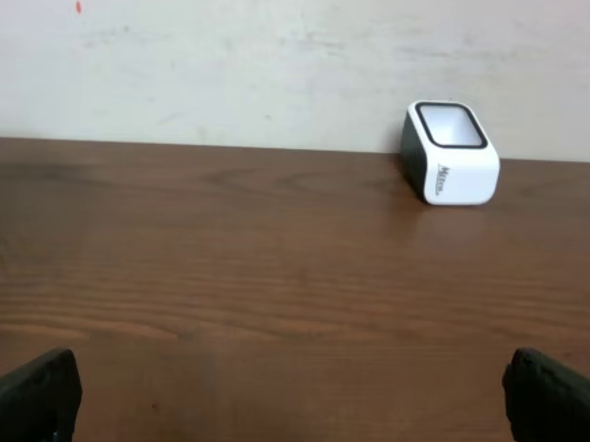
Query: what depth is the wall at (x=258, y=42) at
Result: I'd estimate 21.2 in.
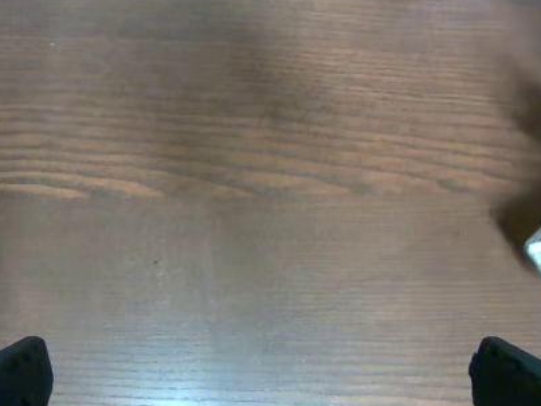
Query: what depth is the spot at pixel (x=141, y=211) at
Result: I'd estimate 14.3 in.
